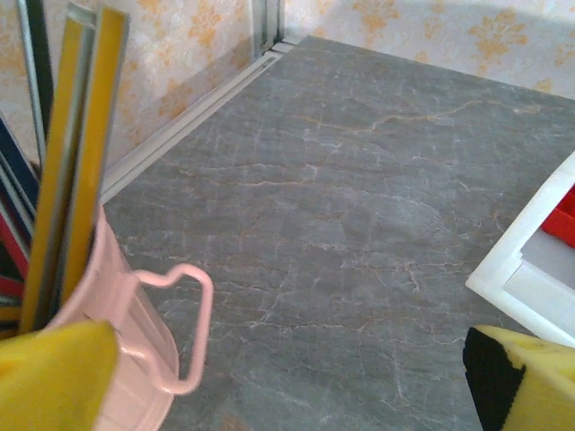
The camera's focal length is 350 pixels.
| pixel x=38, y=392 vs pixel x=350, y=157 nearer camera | pixel x=38, y=392 |
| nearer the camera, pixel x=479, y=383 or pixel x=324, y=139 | pixel x=479, y=383 |
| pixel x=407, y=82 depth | 39.3 cm |
